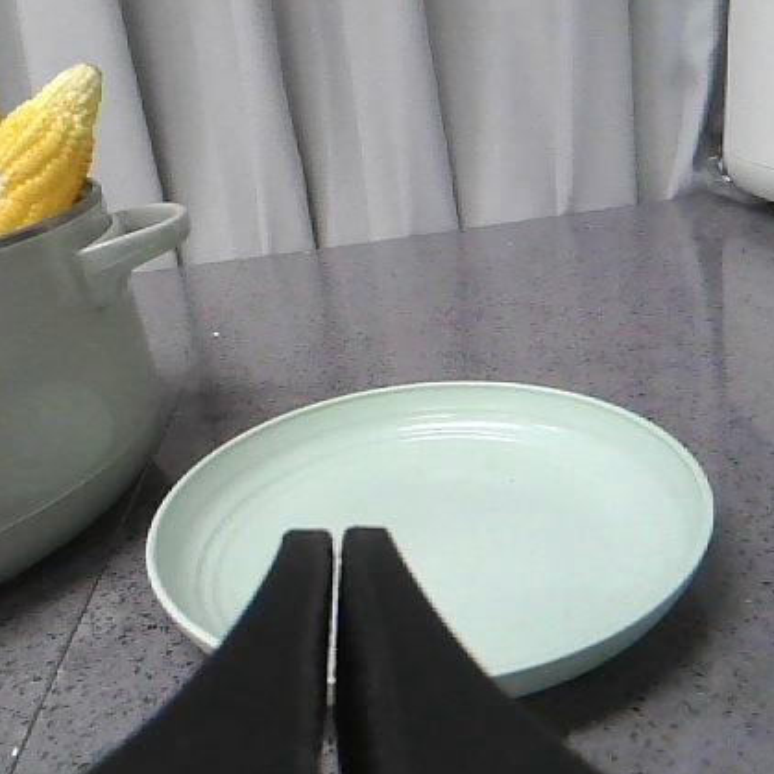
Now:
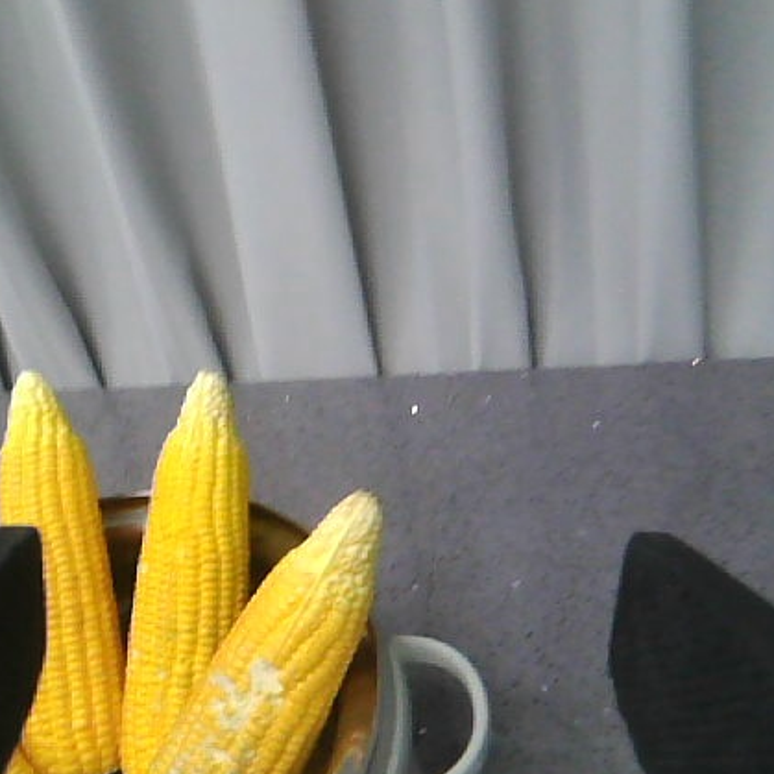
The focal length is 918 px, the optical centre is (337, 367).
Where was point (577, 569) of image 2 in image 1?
[334, 333]
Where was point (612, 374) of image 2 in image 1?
[383, 249]
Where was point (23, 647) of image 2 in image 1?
on the gripper
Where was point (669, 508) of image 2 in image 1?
[417, 299]
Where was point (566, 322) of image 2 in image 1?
[340, 205]
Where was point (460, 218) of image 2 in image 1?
[238, 98]
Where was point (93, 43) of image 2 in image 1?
out of view
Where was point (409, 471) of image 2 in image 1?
[196, 310]
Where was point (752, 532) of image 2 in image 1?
[482, 300]
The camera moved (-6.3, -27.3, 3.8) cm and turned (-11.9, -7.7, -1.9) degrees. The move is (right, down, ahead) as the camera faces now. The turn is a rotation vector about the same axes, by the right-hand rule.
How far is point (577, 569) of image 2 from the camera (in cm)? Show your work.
Same point in image 1: (334, 333)
Lens distortion: small
With the camera's turn undone = (334, 333) rotated by (11.9, 7.7, 1.9) degrees = (465, 138)
Shift in y = 138 - 569 = -431 px
Pixels from centre = 138 - 367 = -229 px
Depth = (focal length · move down - pixels from centre · move ahead) / shift = (918 · (-27.3) - (-229) · 3.8) / (-431) = (-25061.4 - (-870.2)) / (-431) = -24191.2 / (-431) = 56.1 cm
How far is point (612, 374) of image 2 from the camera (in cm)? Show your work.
Same point in image 1: (383, 249)
Lens distortion: small
With the camera's turn undone = (383, 249) rotated by (11.9, 7.7, 1.9) degrees = (522, 47)
Shift in y = 47 - 374 = -327 px
Pixels from centre = 47 - 367 = -320 px
Depth = (focal length · move down - pixels from centre · move ahead) / shift = (918 · (-27.3) - (-320) · 3.8) / (-327) = (-25061.4 - (-1216)) / (-327) = -23845.4 / (-327) = 72.9 cm
